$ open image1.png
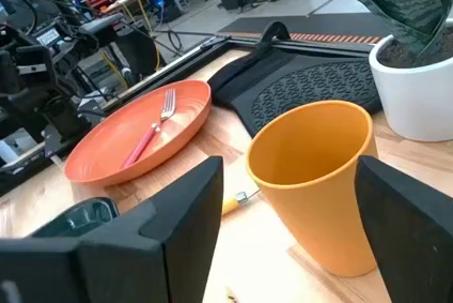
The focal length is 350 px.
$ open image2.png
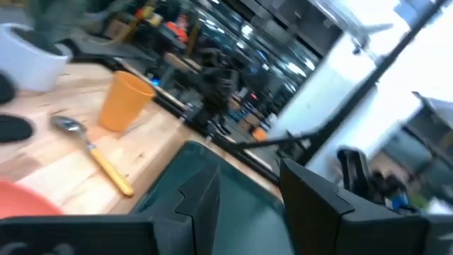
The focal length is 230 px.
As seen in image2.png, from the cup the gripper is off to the right.
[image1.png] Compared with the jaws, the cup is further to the right in the image.
